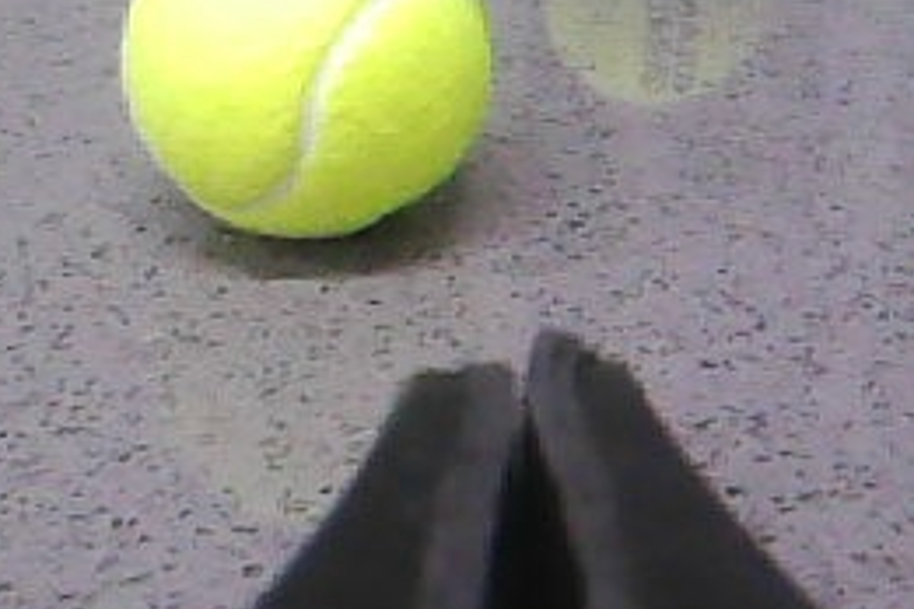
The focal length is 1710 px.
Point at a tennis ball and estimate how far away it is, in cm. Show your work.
Location: (306, 36)
Endpoints: (124, 56), (488, 56)
Apparent size = 488 - 124 = 364 px
Real size ≈ 6.7 cm
Depth = focal length · real size / apparent size = 1710 · 6.7 / 364 = 31.5 cm
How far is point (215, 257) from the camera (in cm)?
32.7
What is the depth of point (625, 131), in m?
0.378
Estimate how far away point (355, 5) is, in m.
0.300
